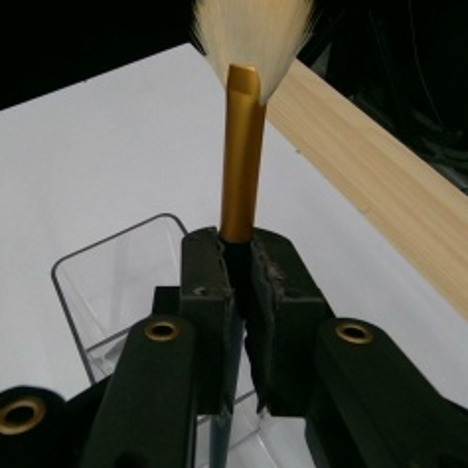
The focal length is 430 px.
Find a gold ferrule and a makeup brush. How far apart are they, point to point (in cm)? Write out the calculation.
Gold ferrule: at (245, 111), depth ~ 8.3 cm
Makeup brush: at (251, 28), depth ~ 7.7 cm
Offset across the image ~ 1.4 cm
Depth offset = 8.3 - 7.7 = 0.6 cm
Distance = sqrt(offset across the image**2 + depth offset**2) = sqrt(1.4**2 + 0.6**2) = 1.5 cm
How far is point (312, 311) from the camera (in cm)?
7.3
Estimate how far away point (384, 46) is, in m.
1.17
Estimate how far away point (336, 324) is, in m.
0.07
